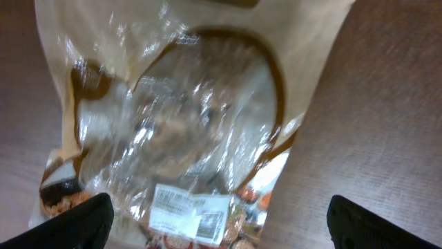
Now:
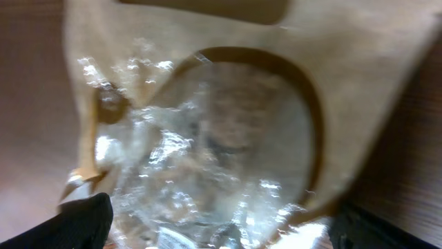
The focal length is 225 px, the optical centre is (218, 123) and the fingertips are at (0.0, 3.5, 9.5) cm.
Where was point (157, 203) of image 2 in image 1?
[151, 166]
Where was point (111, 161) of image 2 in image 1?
[95, 137]
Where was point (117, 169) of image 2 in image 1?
[103, 143]
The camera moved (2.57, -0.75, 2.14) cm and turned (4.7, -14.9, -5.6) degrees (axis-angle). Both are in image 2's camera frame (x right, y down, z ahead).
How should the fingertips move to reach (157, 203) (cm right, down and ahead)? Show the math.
Match in image 1: (151, 166)
Lens distortion: small
Without the rotation = (151, 166) rotated by (-4.7, 14.9, 5.6) degrees = (206, 179)
Disparity in x = 206 - 157 = 49 px
Pixels from centre = 206 - 218 = -12 px
Depth = (focal length · move right - pixels from centre · move ahead) / disparity = (225 · 2.57 - (-12) · 2.14) / 49 = (578.25 - (-25.68)) / 49 = 603.93 / 49 = 12.3 cm
Right of the camera = (x - centre x) · depth / focal length = (157 - 218) · 12.3 / 225 = -3.3 cm
Down from the camera = (y - centre y) · depth / focal length = (203 - 123) · 12.3 / 225 = 4.4 cm
Offset = (right, down, depth) - fingertips = (-3.3, 4.4, 12.3) - (0.0, 3.5, 9.5) = (-3.3, 0.9, 2.8) cm
Between the fingers? no
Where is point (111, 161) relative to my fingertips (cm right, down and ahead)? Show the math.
Match in image 1: (95, 137)
Lens distortion: small
Without the rotation = (95, 137) rotated by (-4.7, 14.9, 5.6) degrees = (161, 145)
Disparity in x = 161 - 111 = 50 px
Pixels from centre = 161 - 218 = -57 px
Depth = (focal length · move right - pixels from centre · move ahead) / disparity = (225 · 2.57 - (-57) · 2.14) / 50 = (578.25 - (-121.98)) / 50 = 700.23 / 50 = 14.0 cm
Right of the camera = (x - centre x) · depth / focal length = (111 - 218) · 14.0 / 225 = -6.7 cm
Down from the camera = (y - centre y) · depth / focal length = (161 - 123) · 14.0 / 225 = 2.4 cm
Offset = (right, down, depth) - fingertips = (-6.7, 2.4, 14.0) - (0.0, 3.5, 9.5) = (-6.7, -1.1, 4.5) cm
Between the fingers? no
